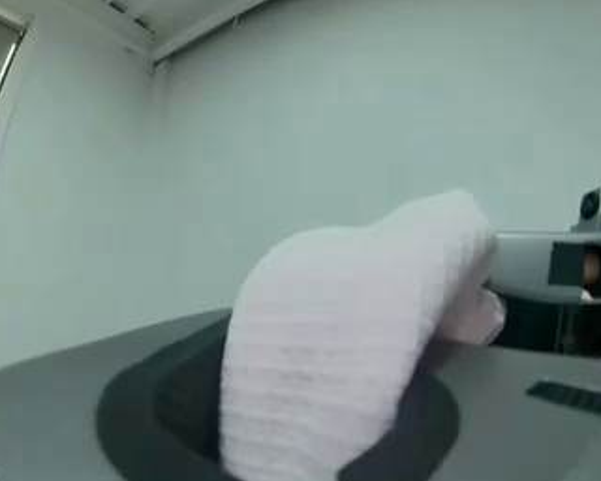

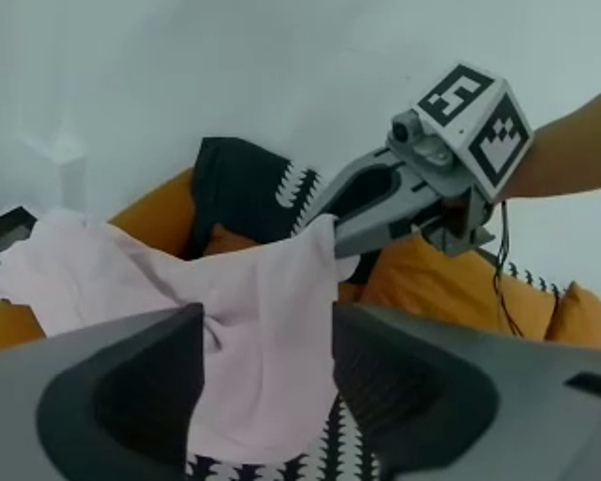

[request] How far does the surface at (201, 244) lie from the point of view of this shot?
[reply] About 0.66 meters.
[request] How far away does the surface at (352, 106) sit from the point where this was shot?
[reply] About 0.59 meters.
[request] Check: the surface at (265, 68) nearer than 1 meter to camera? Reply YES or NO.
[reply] YES.
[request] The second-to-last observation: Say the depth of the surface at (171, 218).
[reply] About 1.66 meters.
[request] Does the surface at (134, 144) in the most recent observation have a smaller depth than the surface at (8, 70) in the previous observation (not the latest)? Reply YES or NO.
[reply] YES.
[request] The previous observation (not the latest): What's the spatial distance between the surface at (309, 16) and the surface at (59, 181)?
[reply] About 1.76 meters.
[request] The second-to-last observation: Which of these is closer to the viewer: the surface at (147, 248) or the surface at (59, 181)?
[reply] The surface at (59, 181).
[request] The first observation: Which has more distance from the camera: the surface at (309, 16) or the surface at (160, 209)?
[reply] The surface at (160, 209).
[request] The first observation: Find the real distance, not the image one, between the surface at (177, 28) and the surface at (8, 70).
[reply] About 1.19 meters.
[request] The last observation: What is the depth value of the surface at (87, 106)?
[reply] About 0.65 meters.
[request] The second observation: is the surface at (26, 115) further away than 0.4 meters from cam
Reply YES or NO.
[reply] YES.
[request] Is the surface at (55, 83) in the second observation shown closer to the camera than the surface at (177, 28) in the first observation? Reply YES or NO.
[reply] YES.
